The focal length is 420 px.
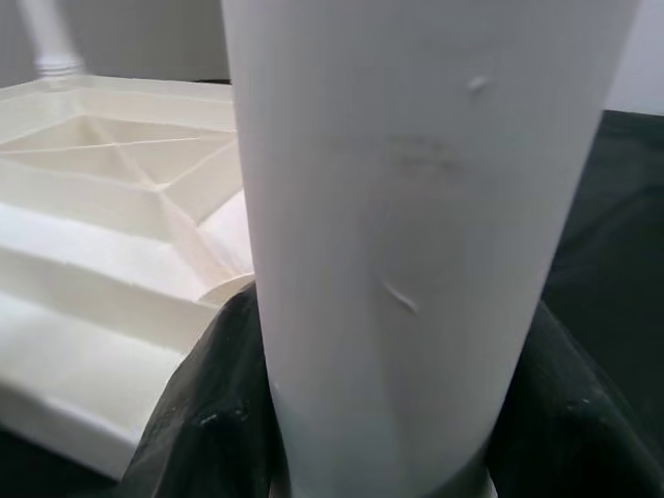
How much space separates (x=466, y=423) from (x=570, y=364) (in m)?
0.016

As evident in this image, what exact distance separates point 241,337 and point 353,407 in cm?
2.0

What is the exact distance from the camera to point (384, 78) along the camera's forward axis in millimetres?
47

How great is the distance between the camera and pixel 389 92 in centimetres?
4.8

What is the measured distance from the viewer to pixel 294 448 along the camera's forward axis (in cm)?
6.2

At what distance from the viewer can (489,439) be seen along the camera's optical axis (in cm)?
6.2

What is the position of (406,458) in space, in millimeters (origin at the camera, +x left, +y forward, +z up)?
(-10, 57, -29)

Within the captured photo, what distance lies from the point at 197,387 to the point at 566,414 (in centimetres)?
4.9

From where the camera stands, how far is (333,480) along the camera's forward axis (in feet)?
0.199

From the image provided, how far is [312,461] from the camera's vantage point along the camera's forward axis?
6.1cm

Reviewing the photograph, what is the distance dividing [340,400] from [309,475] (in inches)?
0.64

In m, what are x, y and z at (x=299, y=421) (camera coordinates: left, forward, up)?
(0.005, 0.060, -0.025)

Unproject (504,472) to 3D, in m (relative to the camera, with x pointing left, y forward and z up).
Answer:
(-0.025, 0.060, -0.033)

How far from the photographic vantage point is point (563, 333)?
61 millimetres

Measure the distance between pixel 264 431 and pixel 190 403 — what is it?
1.1 centimetres

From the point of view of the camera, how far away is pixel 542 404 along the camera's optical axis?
0.055 m

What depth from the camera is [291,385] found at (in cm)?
5.8
